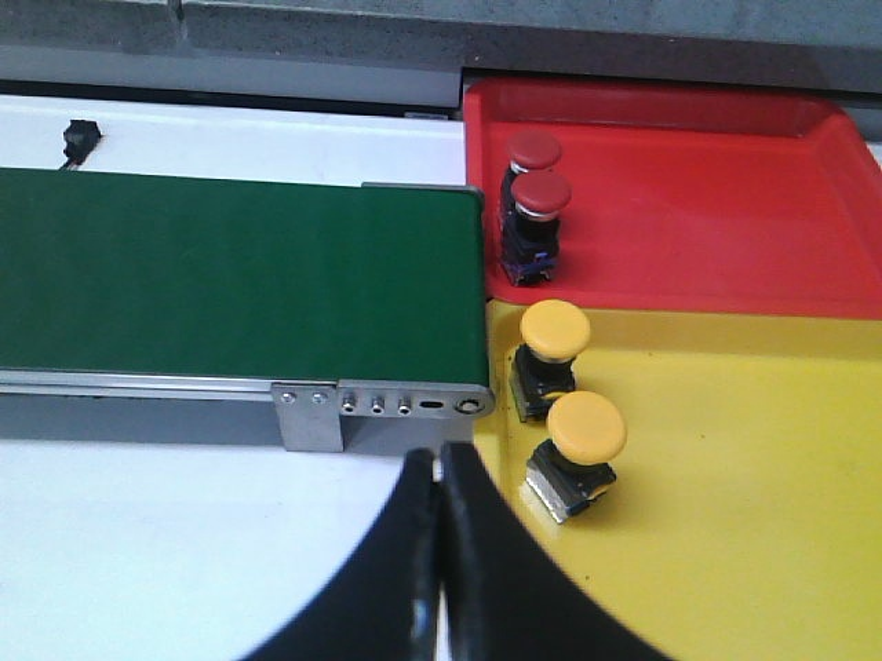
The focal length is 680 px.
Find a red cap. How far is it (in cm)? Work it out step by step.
Pixel: (534, 150)
Edges: (507, 150), (561, 150)
Size in the image = 561 - 507 = 54 px
Real size ≈ 3.5 cm
Distance from the camera = focal length · real size / size in the image = 680 · 3.5 / 54 = 44.1 cm
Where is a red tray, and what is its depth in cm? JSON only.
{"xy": [721, 200], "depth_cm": 53.8}
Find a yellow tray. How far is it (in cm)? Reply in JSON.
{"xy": [731, 544], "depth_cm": 36.4}
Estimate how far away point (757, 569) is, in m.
0.356
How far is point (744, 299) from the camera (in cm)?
43.3
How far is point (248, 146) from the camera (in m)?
0.562
